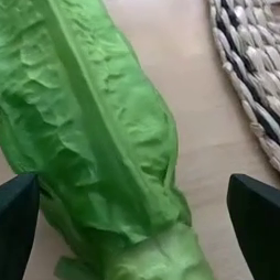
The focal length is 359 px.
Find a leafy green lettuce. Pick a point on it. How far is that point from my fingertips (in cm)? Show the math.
Where the fingertips would meet: at (141, 191), depth ≈ 11.0 cm
Leafy green lettuce: at (73, 137), depth ≈ 10.9 cm
Ahead = object depth − fingertip depth = 10.9 − 11.0 = -0.1 cm
Right of the fingertips ≈ -2.1 cm
Down from the fingertips ≈ -1.6 cm
Distance = √(ahead² + right² + down²) = √((-0.1)² + (-2.1)² + (-1.6)²) = 2.6 cm
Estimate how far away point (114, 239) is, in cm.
10.5
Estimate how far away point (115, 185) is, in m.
0.105
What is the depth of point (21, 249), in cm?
9.0
